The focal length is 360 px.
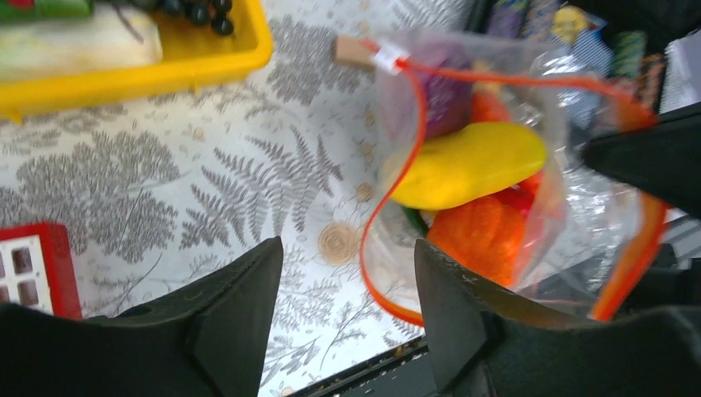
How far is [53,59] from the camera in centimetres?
23.3

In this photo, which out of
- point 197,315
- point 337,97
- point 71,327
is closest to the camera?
point 71,327

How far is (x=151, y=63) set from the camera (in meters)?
0.259

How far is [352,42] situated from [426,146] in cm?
16.2

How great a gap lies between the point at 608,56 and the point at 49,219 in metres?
0.631

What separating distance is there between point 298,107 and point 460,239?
19.2 centimetres

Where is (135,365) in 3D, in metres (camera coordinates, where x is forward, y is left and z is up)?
(0.053, 0.033, -0.025)

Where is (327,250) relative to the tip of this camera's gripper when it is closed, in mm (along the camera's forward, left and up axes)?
(186, 21, -26)

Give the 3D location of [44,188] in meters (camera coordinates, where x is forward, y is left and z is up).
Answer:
(0.267, 0.234, 0.010)

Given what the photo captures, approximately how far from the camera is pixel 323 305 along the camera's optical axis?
0.328 metres

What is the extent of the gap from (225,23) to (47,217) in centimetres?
20.2

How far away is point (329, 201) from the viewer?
1.120 ft

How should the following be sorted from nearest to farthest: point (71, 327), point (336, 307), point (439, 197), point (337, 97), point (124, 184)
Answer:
point (71, 327) < point (439, 197) < point (124, 184) < point (336, 307) < point (337, 97)

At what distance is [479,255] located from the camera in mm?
274

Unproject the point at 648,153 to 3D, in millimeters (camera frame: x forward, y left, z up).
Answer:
(149, -125, 21)

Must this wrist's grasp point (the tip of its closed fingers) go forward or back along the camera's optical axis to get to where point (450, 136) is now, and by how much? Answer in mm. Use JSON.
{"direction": "forward", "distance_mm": 108}

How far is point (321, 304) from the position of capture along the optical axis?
0.328m

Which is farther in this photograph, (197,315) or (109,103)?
(109,103)

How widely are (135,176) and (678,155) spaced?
1.121 ft

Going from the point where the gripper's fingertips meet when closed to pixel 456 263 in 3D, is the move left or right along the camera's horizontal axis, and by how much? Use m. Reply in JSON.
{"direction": "right", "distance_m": 0.036}

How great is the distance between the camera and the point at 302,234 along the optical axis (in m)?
0.329

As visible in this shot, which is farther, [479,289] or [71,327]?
[479,289]

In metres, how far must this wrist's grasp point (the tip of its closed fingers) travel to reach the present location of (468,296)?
0.071

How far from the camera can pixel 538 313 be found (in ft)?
0.239

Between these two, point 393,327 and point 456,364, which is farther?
point 393,327

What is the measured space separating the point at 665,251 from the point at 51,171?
2.303 feet

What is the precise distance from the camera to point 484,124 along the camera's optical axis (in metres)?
0.264
